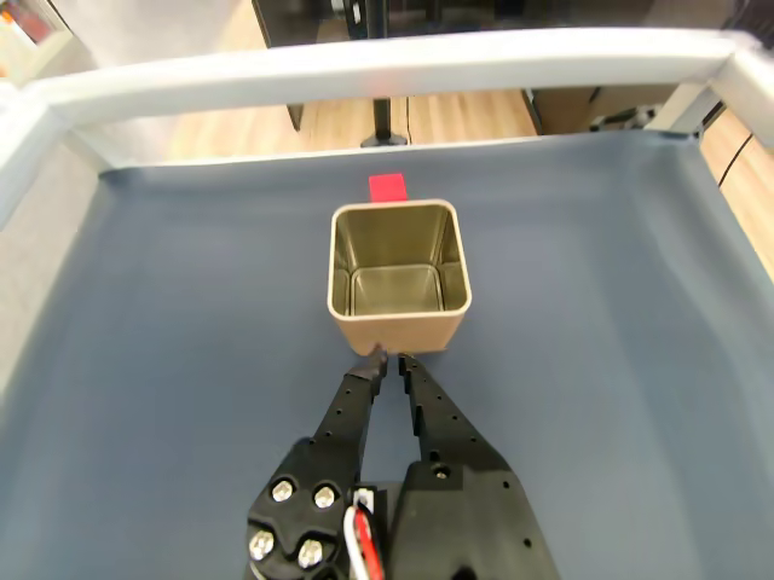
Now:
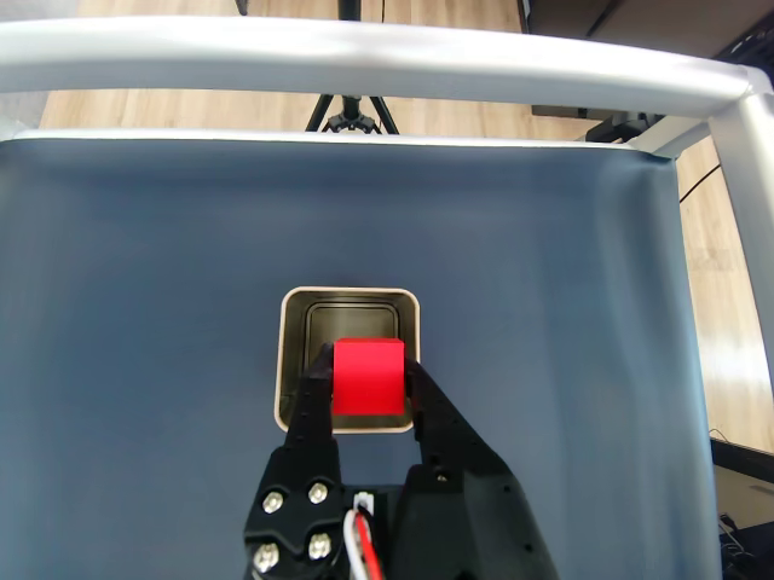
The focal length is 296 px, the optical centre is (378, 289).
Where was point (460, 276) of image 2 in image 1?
[500, 248]
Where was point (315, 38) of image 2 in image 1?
[358, 51]
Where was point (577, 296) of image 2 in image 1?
[629, 259]
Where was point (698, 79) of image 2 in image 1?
[687, 44]
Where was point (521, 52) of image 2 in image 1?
[525, 42]
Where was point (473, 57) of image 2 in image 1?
[485, 49]
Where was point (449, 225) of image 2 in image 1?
[482, 207]
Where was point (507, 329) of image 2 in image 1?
[560, 293]
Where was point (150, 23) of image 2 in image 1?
[237, 55]
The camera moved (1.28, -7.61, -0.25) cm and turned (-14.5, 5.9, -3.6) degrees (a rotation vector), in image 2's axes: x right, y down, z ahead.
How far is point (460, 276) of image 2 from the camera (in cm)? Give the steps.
Same point in image 1: (500, 248)
Lens distortion: small
Without the rotation = (500, 248) rotated by (14.5, -5.9, 3.6) degrees = (477, 178)
Disparity in y = 178 - 276 = -98 px
Pixels from centre = 178 - 289 = -111 px
Depth = (focal length * move down - pixels from centre * move ahead) / disparity = (296 * (-7.61) - (-111) * (-0.25)) / (-98) = (-2252.56 - 27.75) / (-98) = -2280.31 / (-98) = 23.3 cm
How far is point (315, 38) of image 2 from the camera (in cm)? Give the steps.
Same point in image 1: (358, 51)
Lens distortion: small
Without the rotation = (358, 51) rotated by (14.5, -5.9, 3.6) degrees = (339, -115)
Disparity in y = -115 - 38 = -153 px
Pixels from centre = -115 - 289 = -404 px
Depth = (focal length * move down - pixels from centre * move ahead) / disparity = (296 * (-7.61) - (-404) * (-0.25)) / (-153) = (-2252.56 - 101) / (-153) = -2353.56 / (-153) = 15.4 cm
